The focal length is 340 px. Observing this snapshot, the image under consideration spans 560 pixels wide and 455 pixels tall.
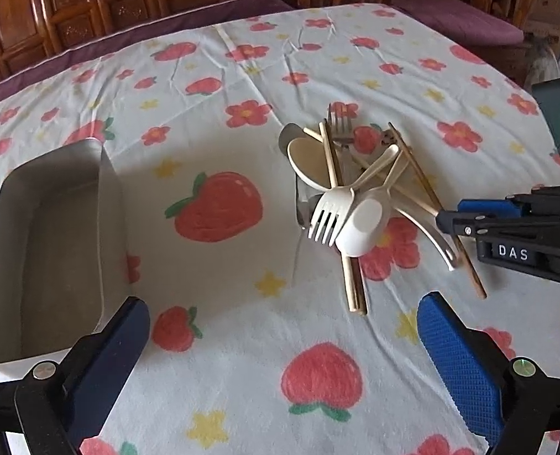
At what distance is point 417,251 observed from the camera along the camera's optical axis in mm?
248

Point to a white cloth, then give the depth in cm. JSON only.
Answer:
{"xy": [313, 381], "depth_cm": 19.6}

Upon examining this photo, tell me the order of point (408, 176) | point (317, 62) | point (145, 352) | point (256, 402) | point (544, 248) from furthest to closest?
1. point (317, 62)
2. point (408, 176)
3. point (145, 352)
4. point (256, 402)
5. point (544, 248)

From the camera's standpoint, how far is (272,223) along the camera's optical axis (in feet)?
0.897

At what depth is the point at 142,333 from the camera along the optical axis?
0.353 feet

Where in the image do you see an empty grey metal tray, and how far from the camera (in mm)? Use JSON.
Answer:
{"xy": [46, 253], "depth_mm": 263}

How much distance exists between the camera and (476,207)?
0.236 m

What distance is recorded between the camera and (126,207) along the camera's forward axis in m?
0.293

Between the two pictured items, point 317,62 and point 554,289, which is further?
point 317,62

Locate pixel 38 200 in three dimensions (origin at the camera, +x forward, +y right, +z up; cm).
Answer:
(29.5, -25.7, 2.3)

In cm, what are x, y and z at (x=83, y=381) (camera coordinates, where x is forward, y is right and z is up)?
(6.9, -4.9, -4.0)

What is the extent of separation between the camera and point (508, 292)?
21.8cm

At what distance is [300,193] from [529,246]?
19.1 centimetres

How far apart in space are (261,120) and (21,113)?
1.475 ft

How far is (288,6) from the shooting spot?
91.4 cm

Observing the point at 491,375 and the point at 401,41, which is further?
the point at 401,41

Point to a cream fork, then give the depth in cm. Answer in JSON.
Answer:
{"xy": [335, 200], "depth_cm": 24.0}

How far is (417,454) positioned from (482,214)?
0.165 metres

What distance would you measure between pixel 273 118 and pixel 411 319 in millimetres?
254

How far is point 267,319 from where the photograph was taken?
22.4 cm
